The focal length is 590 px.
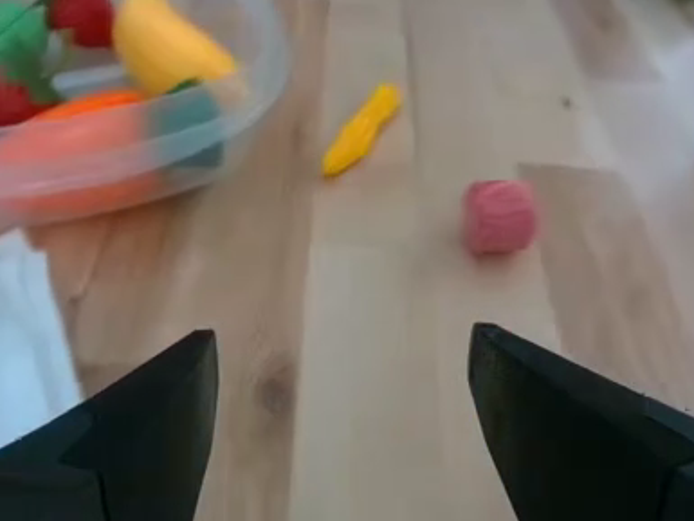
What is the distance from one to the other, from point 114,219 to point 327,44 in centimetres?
16.3

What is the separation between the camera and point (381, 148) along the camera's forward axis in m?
0.267

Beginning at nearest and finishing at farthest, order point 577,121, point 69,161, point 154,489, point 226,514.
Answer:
point 154,489, point 226,514, point 69,161, point 577,121

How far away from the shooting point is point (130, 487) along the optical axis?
0.209 feet

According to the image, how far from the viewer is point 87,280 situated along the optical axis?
204 mm

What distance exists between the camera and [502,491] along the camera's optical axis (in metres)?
0.177

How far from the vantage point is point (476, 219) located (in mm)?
217

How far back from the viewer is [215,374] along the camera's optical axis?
3.90 inches

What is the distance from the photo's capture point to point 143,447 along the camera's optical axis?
2.63 inches

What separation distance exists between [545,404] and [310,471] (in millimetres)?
106

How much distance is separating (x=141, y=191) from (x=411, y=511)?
0.142 metres

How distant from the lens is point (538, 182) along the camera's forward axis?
263 mm

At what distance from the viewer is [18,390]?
164 mm

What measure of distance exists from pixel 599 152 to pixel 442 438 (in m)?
0.167

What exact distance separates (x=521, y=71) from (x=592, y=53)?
5.0cm

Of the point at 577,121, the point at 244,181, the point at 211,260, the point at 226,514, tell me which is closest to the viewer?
the point at 226,514

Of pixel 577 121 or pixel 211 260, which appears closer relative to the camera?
pixel 211 260

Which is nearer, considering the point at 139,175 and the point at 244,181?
the point at 139,175

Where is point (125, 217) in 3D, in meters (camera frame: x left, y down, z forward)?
(0.088, -0.017, 0.224)

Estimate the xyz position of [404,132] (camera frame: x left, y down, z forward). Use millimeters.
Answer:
(-26, -60, 276)

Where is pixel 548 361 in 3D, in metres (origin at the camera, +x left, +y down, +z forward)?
(-0.030, 0.015, 0.092)

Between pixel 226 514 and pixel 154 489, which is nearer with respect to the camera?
pixel 154 489

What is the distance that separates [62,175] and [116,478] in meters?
0.152
